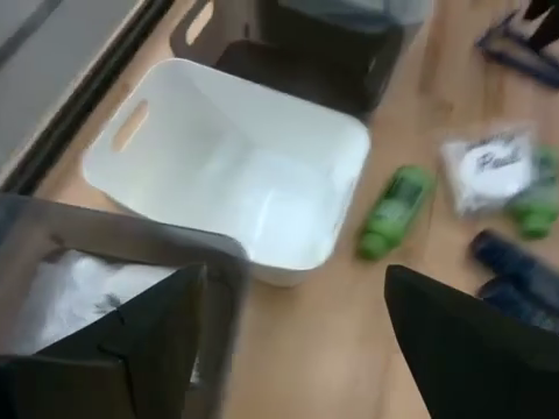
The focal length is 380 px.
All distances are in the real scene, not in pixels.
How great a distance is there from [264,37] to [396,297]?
41.3cm

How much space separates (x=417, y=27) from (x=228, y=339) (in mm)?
347

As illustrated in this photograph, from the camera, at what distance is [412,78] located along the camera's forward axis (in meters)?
0.447

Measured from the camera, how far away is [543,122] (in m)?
0.428

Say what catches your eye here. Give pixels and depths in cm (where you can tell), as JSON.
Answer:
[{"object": "grey bin", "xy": [108, 233], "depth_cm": 27.8}, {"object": "packet", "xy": [92, 296]}]

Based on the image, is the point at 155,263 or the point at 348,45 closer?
the point at 155,263

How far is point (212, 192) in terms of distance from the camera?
0.361m

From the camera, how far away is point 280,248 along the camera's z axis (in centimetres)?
33.9

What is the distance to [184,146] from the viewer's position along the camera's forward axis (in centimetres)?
38.0

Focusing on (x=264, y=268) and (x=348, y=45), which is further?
(x=348, y=45)

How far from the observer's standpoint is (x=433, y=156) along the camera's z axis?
399 mm

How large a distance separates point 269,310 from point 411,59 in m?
0.345

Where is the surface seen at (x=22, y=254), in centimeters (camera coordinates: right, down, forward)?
(-21.1, 3.7, 29.8)

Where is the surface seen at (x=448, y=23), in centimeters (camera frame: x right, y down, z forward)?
(21.8, -23.9, 49.4)

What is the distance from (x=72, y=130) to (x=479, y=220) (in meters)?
0.418

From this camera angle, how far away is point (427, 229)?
362 millimetres

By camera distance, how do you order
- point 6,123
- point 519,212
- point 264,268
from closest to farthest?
1. point 264,268
2. point 519,212
3. point 6,123

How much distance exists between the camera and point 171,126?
368 mm
